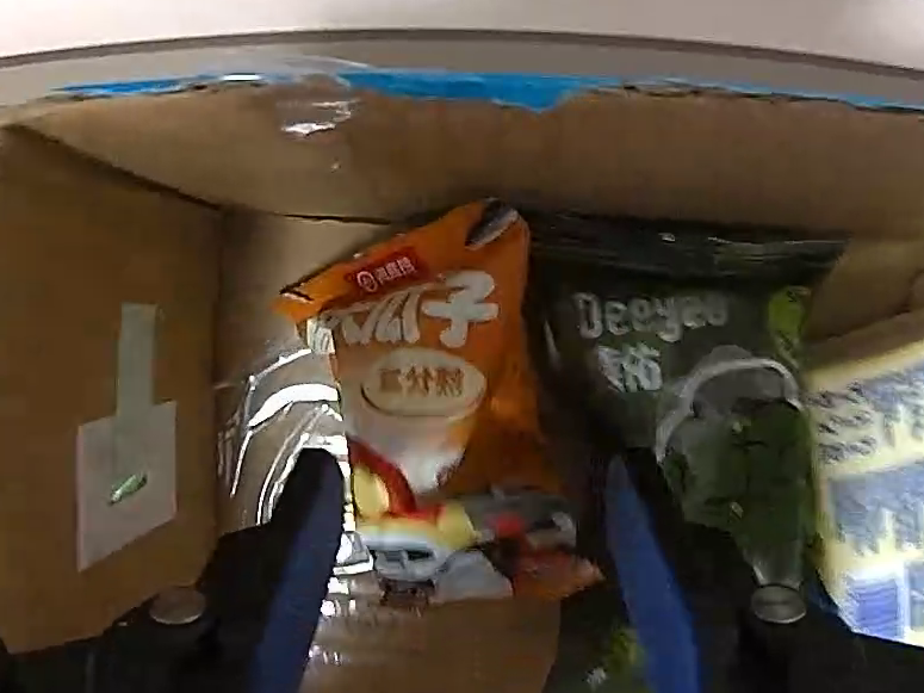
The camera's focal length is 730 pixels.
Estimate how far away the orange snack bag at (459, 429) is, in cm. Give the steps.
Physical size ≈ 7.4 cm
Endpoints: (392, 238), (516, 591)
Apparent size = √((516 - 392)² + (591 - 238)²) = 374 px
Distance = focal length · physical size / apparent size = 730 · 7.4 / 374 = 14.4 cm
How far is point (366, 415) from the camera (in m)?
0.136
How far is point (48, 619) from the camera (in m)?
0.104
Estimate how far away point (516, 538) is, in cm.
13.3
